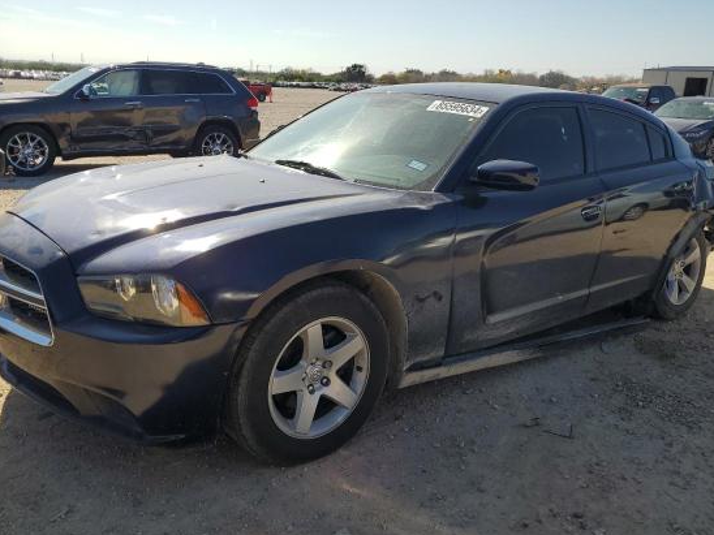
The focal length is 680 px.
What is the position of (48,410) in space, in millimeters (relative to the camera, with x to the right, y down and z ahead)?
(-1332, 620, 2993)

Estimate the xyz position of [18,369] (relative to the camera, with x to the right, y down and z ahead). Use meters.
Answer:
(-1.46, 0.44, 3.00)

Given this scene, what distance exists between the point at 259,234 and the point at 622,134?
2.76 meters

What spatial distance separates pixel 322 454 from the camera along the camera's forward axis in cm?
297

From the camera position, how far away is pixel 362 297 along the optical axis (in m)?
2.92

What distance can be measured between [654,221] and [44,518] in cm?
380

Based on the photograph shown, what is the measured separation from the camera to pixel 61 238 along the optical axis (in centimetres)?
278

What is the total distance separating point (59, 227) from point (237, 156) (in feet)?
4.97

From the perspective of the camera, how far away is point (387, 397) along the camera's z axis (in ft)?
11.8

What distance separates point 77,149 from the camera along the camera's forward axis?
10.2 metres

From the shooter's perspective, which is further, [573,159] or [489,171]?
[573,159]

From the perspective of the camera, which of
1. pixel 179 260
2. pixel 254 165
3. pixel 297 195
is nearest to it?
pixel 179 260

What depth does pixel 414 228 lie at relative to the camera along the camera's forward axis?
10.1ft

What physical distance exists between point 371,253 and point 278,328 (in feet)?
1.76

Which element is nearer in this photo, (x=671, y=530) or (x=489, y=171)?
(x=671, y=530)

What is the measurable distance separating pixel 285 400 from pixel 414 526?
0.75 metres

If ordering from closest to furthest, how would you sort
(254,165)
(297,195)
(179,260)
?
1. (179,260)
2. (297,195)
3. (254,165)

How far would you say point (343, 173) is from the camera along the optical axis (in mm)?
3568

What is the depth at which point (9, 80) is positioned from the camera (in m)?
51.5

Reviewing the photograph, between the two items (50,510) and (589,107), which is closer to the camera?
(50,510)

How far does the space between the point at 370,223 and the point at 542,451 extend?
135 cm

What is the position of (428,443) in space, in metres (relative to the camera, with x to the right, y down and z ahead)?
(0.33, 0.82, 3.19)

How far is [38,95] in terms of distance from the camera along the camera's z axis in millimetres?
9951
